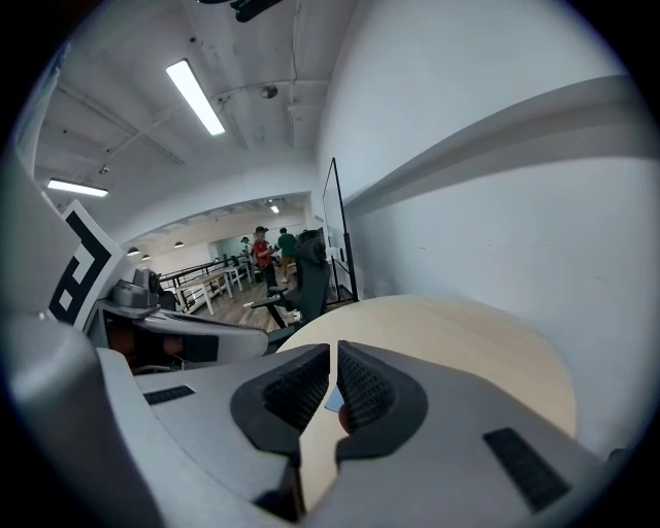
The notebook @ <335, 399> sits 0.3 m from the camera.
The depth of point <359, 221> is 2.0 m.
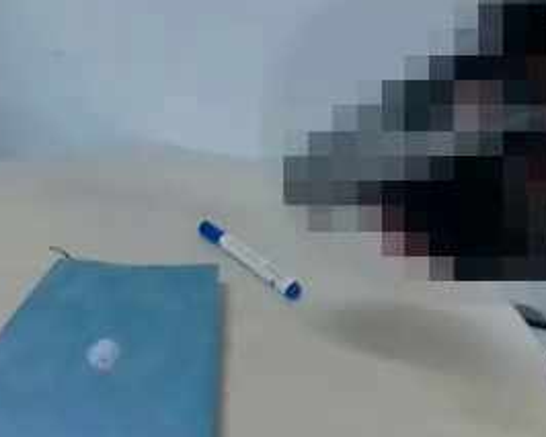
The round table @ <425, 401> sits 0.2 m from the camera.
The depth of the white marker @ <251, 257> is 0.3 m.
